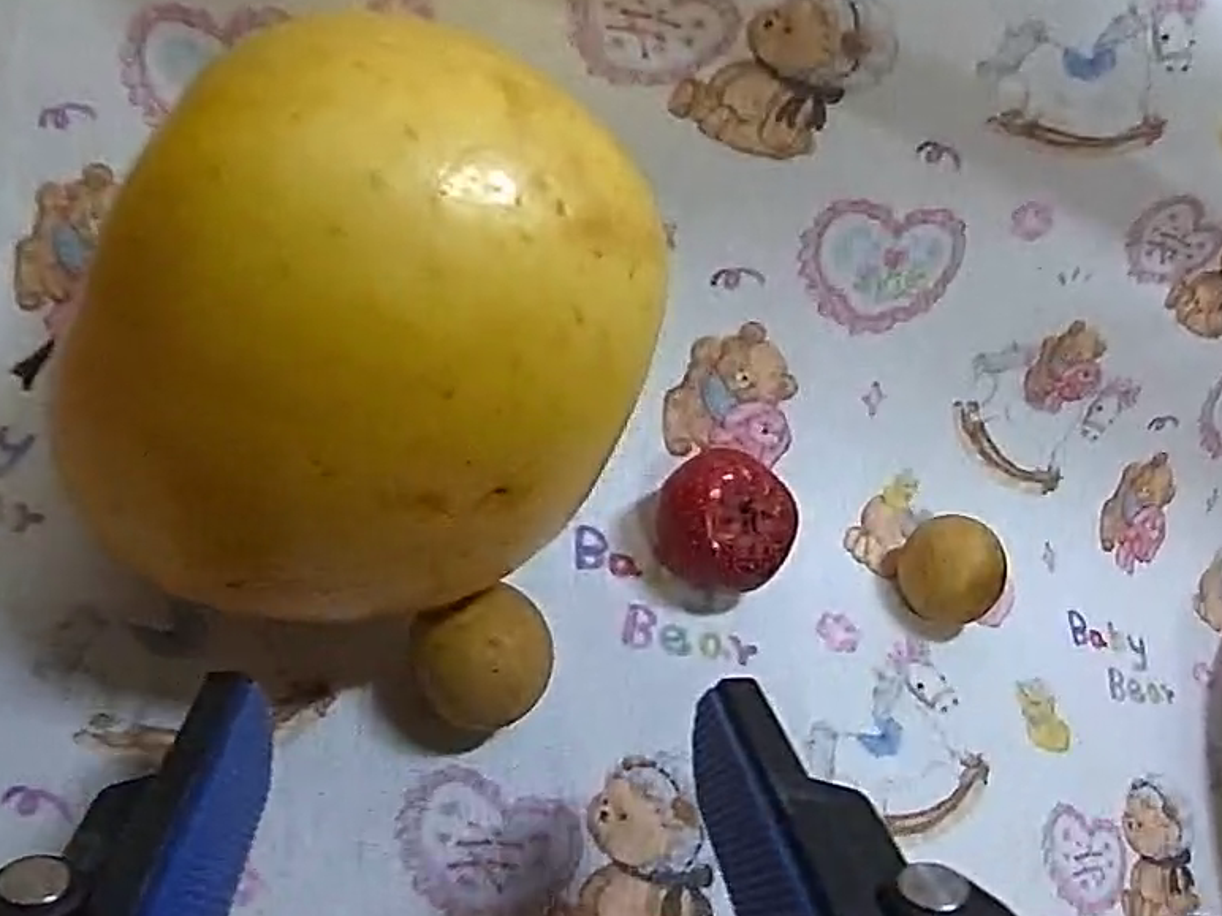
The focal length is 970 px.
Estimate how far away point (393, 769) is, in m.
0.145
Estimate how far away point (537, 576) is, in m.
0.176
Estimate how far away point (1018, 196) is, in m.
0.168
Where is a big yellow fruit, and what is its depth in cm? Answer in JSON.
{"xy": [350, 369], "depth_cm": 10.1}
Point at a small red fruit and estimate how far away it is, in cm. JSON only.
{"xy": [719, 511], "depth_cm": 17.0}
